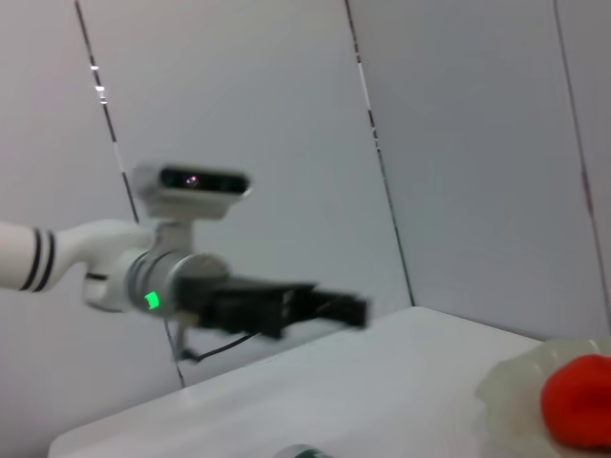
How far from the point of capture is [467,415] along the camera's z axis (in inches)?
22.82

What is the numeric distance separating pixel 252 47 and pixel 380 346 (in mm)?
485

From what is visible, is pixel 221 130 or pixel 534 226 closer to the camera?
pixel 534 226

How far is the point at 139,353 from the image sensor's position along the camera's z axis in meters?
0.846

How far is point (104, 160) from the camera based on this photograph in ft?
2.684

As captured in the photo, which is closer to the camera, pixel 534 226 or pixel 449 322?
pixel 534 226

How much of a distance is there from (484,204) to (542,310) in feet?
0.489

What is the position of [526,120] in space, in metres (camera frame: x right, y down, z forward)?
(0.239, -0.122, 0.649)

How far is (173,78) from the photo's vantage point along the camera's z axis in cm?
84.3

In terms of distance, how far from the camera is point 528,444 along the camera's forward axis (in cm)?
49.8

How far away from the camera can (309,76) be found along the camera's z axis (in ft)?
2.978

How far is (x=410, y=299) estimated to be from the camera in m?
0.989

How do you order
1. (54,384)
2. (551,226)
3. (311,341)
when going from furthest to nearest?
(311,341), (54,384), (551,226)

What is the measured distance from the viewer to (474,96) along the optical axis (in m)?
0.712

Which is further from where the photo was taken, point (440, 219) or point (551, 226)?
point (440, 219)

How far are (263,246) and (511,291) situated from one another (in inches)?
14.58

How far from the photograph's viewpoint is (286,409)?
69.5 cm

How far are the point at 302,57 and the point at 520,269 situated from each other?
1.497ft

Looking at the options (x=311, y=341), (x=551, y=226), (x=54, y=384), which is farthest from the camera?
(x=311, y=341)

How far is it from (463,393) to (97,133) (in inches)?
23.15

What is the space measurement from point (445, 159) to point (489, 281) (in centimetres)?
17.7

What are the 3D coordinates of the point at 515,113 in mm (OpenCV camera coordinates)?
(230, -133, 660)

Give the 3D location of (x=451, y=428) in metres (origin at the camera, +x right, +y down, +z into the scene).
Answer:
(0.134, 0.192, 0.561)
